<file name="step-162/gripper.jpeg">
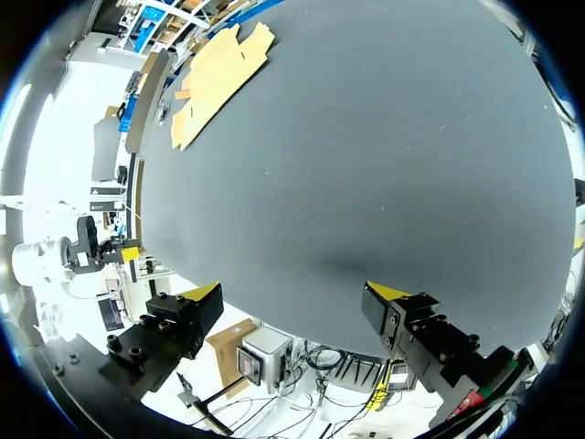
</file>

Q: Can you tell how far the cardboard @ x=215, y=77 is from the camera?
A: 33.8 centimetres.
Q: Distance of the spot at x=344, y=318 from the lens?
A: 19.6 centimetres.
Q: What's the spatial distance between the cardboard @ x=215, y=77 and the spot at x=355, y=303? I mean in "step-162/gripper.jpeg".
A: 52.2 centimetres.
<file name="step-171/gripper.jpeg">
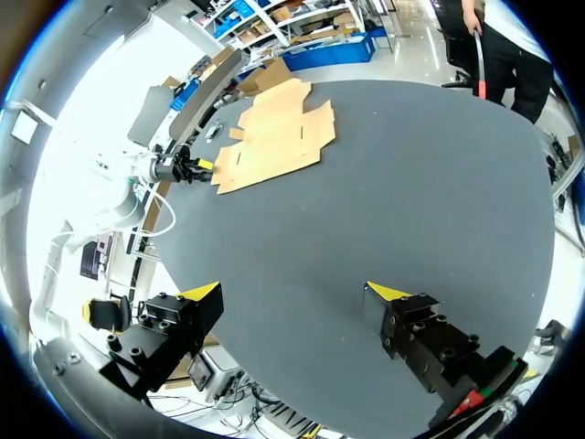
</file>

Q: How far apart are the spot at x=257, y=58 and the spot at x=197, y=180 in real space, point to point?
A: 277.7 centimetres.
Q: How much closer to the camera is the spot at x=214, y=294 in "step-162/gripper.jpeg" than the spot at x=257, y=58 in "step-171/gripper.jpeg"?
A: 202.6 centimetres.
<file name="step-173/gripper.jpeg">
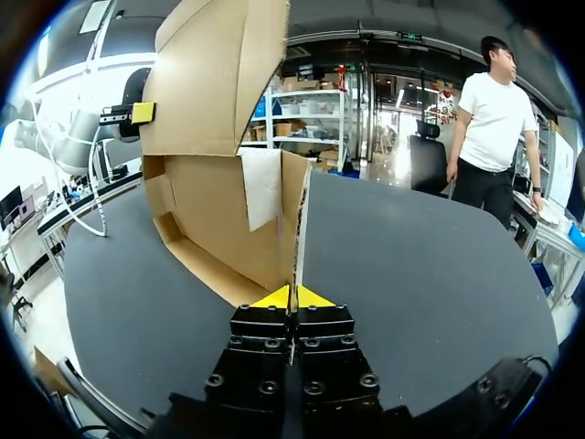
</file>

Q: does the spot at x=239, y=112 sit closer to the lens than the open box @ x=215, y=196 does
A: Yes.
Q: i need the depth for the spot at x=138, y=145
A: 198.6 centimetres.
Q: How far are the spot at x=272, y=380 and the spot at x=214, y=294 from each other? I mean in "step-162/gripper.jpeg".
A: 121.0 centimetres.
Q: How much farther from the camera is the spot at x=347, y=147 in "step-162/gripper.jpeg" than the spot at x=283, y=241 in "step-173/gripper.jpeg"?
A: 6.0 centimetres.
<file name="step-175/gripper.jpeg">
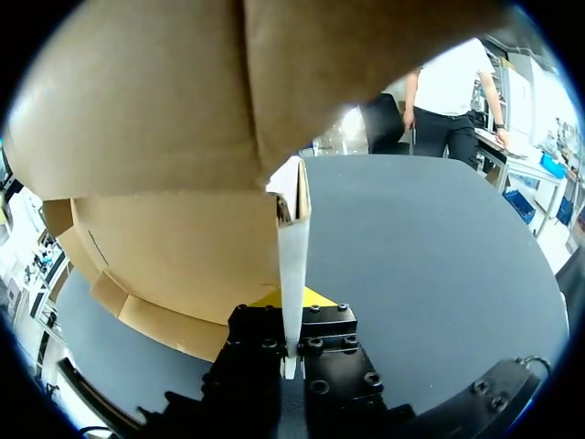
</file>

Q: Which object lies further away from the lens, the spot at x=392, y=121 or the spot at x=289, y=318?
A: The spot at x=392, y=121.
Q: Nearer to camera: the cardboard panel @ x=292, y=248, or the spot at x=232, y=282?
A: The cardboard panel @ x=292, y=248.
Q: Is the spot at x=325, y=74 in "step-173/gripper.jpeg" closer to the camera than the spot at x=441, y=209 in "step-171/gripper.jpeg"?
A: No.
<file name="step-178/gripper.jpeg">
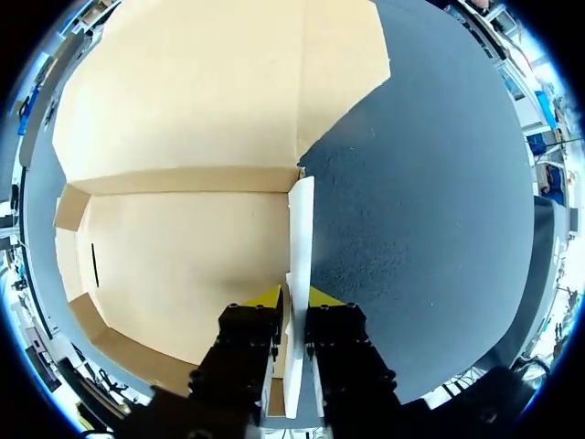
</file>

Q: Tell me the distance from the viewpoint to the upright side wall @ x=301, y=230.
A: 8.0 centimetres.
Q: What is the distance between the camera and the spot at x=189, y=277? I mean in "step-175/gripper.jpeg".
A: 11.4 centimetres.
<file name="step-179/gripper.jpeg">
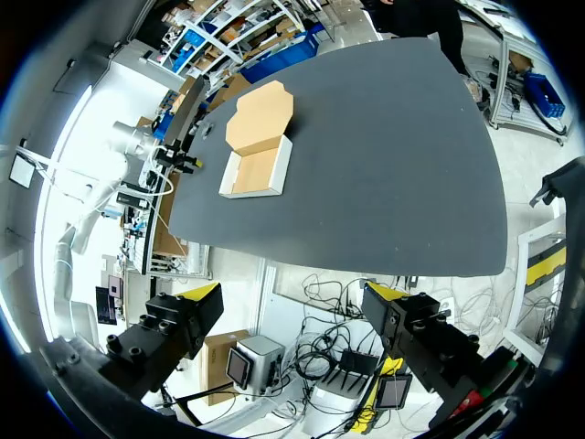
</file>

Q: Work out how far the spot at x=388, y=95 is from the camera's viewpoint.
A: 33.2 centimetres.
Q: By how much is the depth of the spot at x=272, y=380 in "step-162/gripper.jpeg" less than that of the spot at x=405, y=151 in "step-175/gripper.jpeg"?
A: 46.4 centimetres.
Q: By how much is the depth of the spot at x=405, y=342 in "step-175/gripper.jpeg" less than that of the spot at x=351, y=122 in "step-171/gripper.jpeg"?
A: 22.0 centimetres.
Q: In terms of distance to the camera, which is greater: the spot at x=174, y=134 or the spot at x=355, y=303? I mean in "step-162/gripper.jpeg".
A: The spot at x=174, y=134.
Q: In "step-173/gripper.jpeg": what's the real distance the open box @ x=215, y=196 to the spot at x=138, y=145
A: 305.3 centimetres.
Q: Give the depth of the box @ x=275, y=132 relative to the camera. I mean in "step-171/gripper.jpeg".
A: 45.3 centimetres.
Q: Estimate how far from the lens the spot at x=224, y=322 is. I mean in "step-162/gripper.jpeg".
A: 151.3 centimetres.
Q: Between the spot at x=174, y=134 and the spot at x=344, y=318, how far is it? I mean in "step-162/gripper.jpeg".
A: 54.9 centimetres.
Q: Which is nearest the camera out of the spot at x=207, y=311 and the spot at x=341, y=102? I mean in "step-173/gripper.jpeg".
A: The spot at x=207, y=311.
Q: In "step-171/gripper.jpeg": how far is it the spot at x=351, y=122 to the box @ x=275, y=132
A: 19.8 centimetres.
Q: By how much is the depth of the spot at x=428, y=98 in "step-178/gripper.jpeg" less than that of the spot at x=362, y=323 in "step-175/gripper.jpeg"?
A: 4.3 centimetres.
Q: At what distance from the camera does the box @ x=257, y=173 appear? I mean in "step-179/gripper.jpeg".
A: 50.4 centimetres.
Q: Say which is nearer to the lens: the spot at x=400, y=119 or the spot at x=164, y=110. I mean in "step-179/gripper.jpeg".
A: The spot at x=400, y=119.
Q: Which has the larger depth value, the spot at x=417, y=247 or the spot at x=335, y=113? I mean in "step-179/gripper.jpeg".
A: The spot at x=335, y=113.
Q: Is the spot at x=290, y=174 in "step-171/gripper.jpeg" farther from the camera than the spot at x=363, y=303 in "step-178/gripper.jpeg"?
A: Yes.
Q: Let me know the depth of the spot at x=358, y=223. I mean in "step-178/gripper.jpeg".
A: 11.2 centimetres.
